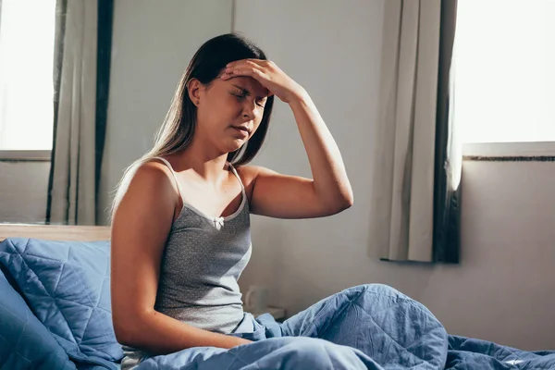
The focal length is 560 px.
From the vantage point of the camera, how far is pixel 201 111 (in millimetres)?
1243

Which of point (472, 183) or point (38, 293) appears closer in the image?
point (38, 293)

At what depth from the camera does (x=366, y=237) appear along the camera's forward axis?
2.55 m

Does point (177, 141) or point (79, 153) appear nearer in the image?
point (177, 141)

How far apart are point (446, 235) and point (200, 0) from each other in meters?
1.60

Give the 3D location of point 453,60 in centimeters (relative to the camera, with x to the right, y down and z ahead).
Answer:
(71, -50, 228)

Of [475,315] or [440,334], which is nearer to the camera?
[440,334]

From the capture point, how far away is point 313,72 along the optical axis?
2.72 meters

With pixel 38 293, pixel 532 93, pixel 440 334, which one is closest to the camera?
pixel 440 334

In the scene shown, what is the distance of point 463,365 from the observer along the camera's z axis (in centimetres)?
115

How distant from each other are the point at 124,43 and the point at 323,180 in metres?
1.27

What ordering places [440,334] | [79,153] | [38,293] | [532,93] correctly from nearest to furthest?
1. [440,334]
2. [38,293]
3. [79,153]
4. [532,93]

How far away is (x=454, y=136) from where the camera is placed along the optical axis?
7.42ft

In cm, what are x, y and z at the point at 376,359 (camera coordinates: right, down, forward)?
(21, 37, 119)

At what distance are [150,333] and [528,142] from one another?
5.82ft

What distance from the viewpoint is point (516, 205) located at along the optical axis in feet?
7.29

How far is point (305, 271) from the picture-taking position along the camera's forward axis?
8.84 feet

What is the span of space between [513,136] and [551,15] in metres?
0.50

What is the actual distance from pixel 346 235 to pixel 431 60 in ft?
2.81

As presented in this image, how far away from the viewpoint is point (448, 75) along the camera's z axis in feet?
7.51

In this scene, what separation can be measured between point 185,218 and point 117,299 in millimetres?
210

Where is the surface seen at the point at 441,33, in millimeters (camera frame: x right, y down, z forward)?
(675, -622, 2322)

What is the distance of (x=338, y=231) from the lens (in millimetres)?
2629
